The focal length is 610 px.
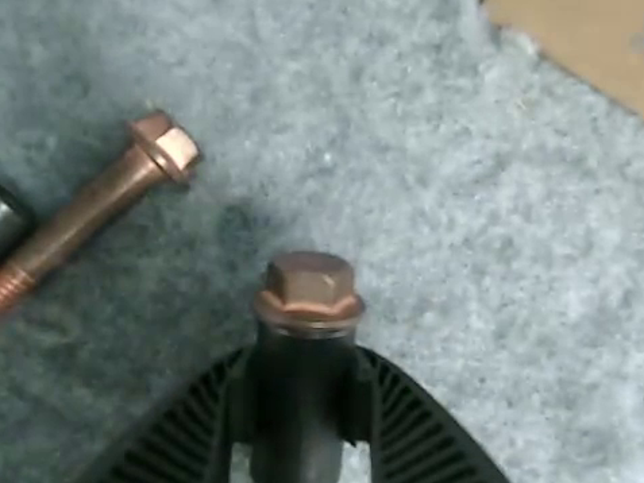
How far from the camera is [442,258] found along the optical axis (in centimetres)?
13.9

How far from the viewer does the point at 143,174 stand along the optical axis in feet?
0.419

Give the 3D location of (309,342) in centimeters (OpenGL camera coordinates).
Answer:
(-0.2, -1.8, -10.6)

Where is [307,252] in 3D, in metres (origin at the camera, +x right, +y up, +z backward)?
(-0.003, -0.002, -0.114)

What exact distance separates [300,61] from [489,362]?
8.3 cm

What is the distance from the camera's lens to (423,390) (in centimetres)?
10.7

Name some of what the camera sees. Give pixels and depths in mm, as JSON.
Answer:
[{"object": "sleeve", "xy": [293, 443], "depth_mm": 111}, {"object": "bolt", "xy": [308, 293], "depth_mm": 106}]

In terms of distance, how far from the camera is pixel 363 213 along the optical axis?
0.460ft

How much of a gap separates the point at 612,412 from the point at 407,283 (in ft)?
0.176

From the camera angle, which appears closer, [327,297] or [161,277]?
[327,297]

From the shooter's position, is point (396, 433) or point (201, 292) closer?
point (396, 433)

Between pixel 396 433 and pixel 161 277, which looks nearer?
pixel 396 433

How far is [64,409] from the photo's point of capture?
0.128 metres

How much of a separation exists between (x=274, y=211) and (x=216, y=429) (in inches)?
2.21

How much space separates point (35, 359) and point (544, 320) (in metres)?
0.112

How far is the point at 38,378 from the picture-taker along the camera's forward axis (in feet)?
0.424

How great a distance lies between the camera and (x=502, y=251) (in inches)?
5.53

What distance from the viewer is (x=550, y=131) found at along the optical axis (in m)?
0.147
